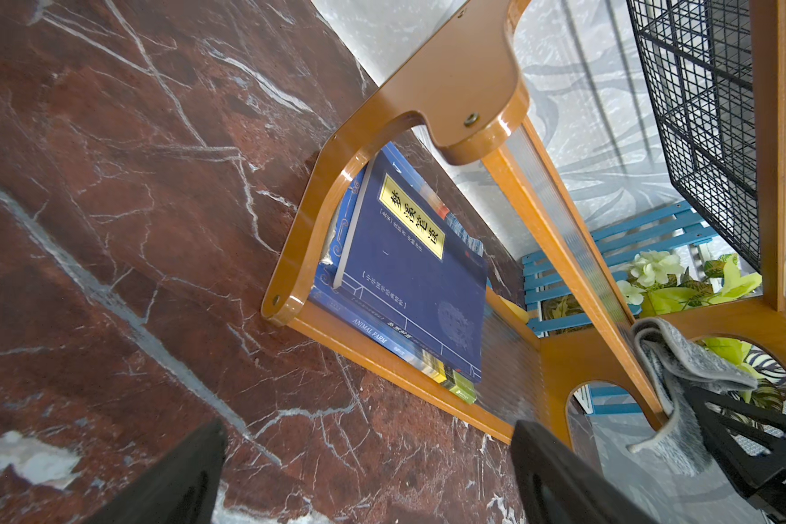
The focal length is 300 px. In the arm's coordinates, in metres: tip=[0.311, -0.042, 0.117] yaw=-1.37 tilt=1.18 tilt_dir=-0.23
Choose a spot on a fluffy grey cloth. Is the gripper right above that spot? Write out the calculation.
Fluffy grey cloth: at (678, 364)
Where the gripper would land: (225, 445)
Error right in the image: about 0.397 m
Error up in the image: about 0.073 m
Image right, in the arm's axes = (cos(yaw), sin(yaw)) = (cos(-1.37), sin(-1.37)) = (0.199, -0.980)
Image up, in the arm's axes = (-sin(yaw), cos(yaw)) = (0.980, 0.199)
Move = error right * image right + error up * image up = 0.397 * (0.199, -0.980) + 0.073 * (0.980, 0.199) = (0.151, -0.375) m
New position = tip + move = (0.311, -0.042) + (0.151, -0.375) = (0.462, -0.417) m
Length of the move = sqrt(0.151^2 + (-0.375)^2) = 0.404 m
Lined up (within 0.02 m)? 0.404 >= 0.02, so no
